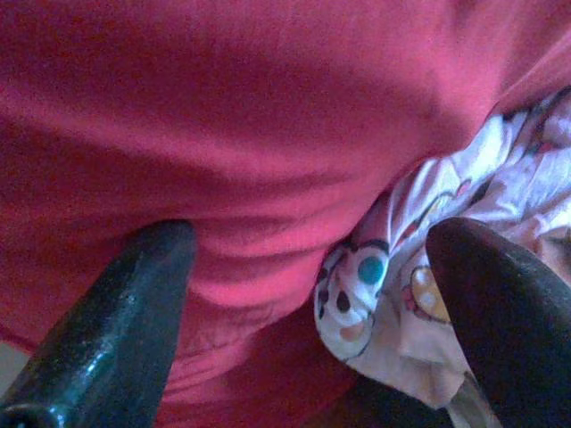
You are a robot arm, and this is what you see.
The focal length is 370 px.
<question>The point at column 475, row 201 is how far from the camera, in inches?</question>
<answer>Roughly 12 in</answer>
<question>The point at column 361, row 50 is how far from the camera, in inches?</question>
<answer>Roughly 3 in</answer>
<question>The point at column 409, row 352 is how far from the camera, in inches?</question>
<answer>Roughly 11 in</answer>
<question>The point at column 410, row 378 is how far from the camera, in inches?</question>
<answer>Roughly 12 in</answer>
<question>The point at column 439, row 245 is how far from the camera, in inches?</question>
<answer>Roughly 4 in</answer>
